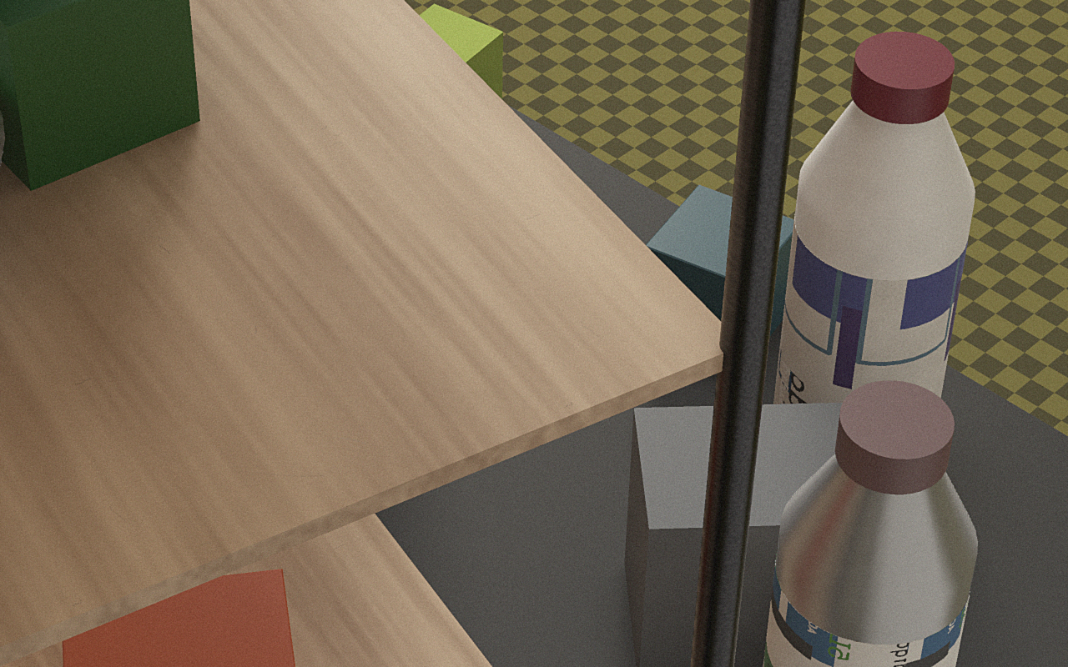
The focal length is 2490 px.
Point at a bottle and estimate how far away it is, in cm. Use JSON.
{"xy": [879, 232], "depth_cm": 76.1}
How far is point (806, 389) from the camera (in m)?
0.815
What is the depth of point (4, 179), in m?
0.595
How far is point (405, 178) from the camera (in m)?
0.598
